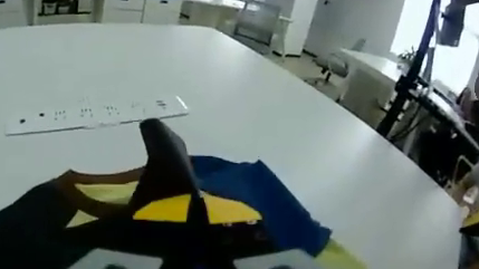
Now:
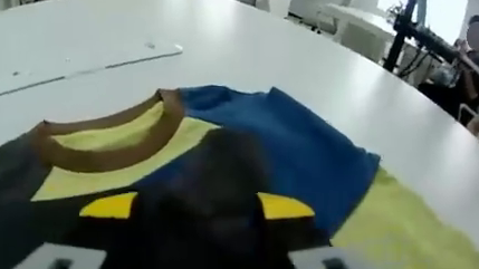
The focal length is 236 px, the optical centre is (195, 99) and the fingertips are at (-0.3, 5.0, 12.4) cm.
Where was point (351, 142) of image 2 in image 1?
[309, 216]
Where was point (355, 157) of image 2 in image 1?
[311, 229]
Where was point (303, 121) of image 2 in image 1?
[275, 194]
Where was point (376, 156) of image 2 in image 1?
[328, 230]
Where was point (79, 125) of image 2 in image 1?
[100, 178]
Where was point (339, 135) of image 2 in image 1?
[302, 210]
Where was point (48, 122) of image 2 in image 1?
[74, 171]
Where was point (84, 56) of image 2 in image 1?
[103, 105]
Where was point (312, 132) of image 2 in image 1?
[281, 204]
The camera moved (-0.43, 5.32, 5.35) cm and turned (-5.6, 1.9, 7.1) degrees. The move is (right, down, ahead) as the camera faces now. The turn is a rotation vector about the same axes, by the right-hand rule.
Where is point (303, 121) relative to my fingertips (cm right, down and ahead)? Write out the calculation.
In image 1: (275, 194)
Lens distortion: too large to triangulate
Depth ≈ 20.8 cm
Right of the camera ≈ 10.2 cm
Down from the camera ≈ 2.0 cm
Offset = (right, down, depth) - fingertips = (10.2, 2.0, 20.8) - (-0.3, 5.0, 12.4) = (10.5, -3.0, 8.4) cm
Would closing now pinch that exact spot? no
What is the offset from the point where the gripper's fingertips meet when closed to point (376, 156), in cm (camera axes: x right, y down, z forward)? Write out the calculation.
In image 1: (328, 230)
Lens distortion: noticeable, but triangulation still works here
Without the rotation = (328, 230) rotated by (5.6, -1.9, -7.1) degrees = (325, 184)
Shift in x = 325 - 376 = -51 px
Pixels from centre = 325 - 195 = 130 px
Depth = (focal length · move right - pixels from centre · move ahead) / shift = (236 · (-0.43) - 130 · 5.35) / (-51) = (-101.48 - 695.5) / (-51) = -796.98 / (-51) = 15.6 cm
Right of the camera ≈ 15.8 cm
Down from the camera ≈ 5.0 cm
Offset = (right, down, depth) - fingertips = (15.8, 5.0, 15.6) - (-0.3, 5.0, 12.4) = (16.1, 0.0, 3.2) cm
Would closing now pinch that exact spot? no
